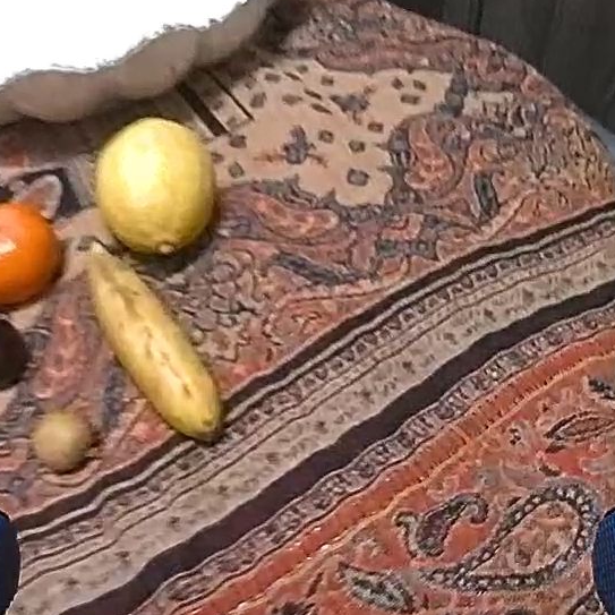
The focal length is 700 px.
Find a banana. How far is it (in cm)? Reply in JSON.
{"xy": [146, 338], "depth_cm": 25.3}
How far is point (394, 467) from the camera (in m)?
0.244
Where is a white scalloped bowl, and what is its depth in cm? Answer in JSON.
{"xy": [90, 1], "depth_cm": 44.9}
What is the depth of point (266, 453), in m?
0.251
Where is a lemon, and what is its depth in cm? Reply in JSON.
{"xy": [153, 174], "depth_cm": 28.1}
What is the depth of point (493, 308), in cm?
28.8
